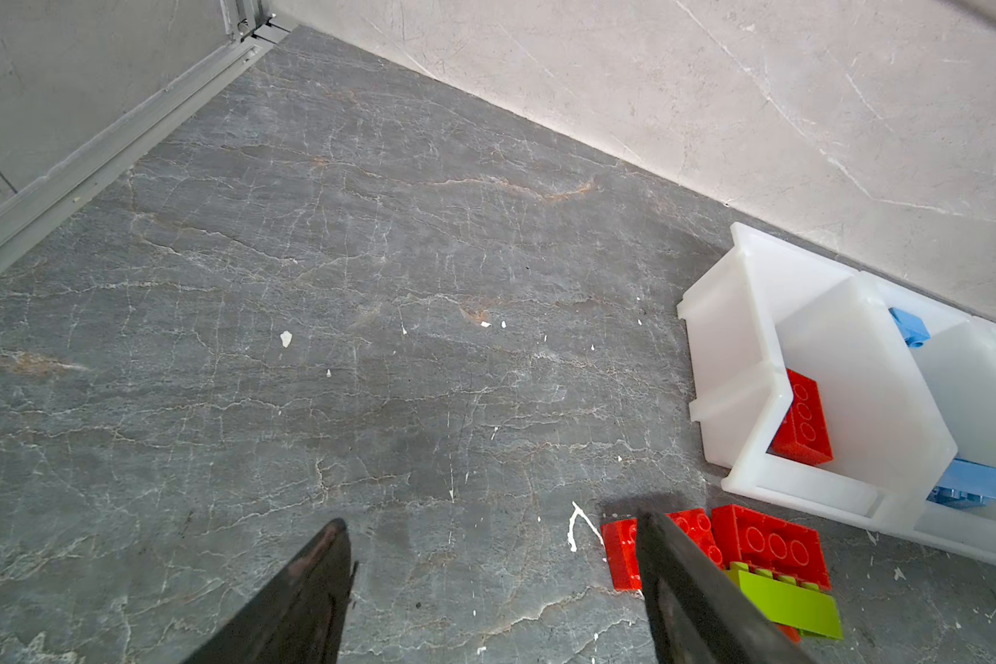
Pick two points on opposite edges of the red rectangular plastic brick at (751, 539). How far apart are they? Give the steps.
Real span ≈ 7.1 cm
Edge pixels: (712, 529), (823, 558)
Apparent span = √((823 - 712)² + (558 - 529)²) = 115 px
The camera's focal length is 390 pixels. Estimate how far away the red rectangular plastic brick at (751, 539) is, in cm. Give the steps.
Distance from the camera = focal length · real span / apparent span = 390 · 7.1 / 115 = 24.1 cm
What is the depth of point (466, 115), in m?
0.407
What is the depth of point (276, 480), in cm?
19.9
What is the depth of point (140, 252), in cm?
23.9
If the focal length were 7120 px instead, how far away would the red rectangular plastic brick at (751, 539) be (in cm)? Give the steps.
Distance from the camera = focal length · real span / apparent span = 7120 · 7.1 / 115 = 439.6 cm
